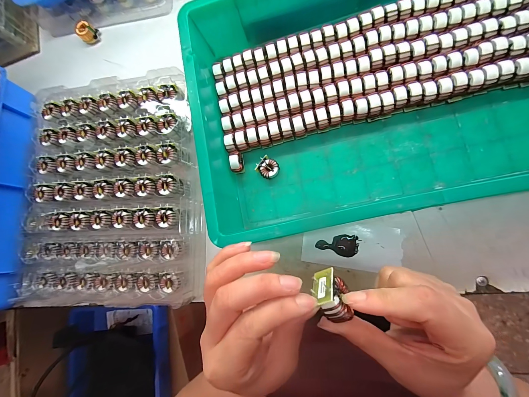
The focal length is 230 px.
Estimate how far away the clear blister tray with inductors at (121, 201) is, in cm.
31.9
